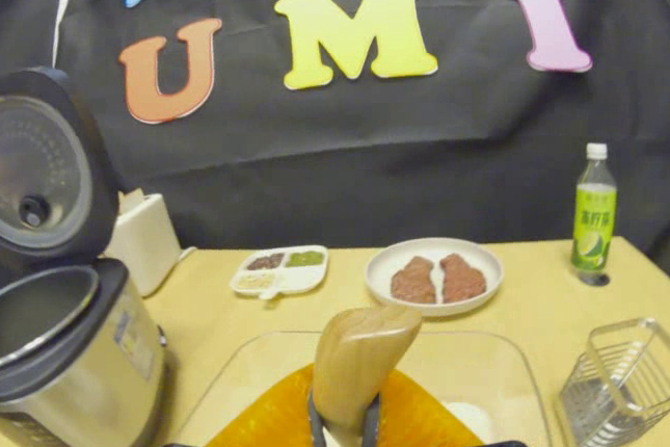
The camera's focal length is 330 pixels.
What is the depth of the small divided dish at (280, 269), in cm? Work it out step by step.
Actual size ≈ 17.2 cm
Opposite edges: (231, 280), (327, 266)
Size in pixels = √((327 − 231)² + (280 − 266)²) = 97 px
Depth = focal length × actual size / size in pixels = 330 × 17.2 / 97 = 58.5 cm
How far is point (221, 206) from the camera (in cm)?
78.4
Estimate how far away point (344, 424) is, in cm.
9.8
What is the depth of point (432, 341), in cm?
36.5
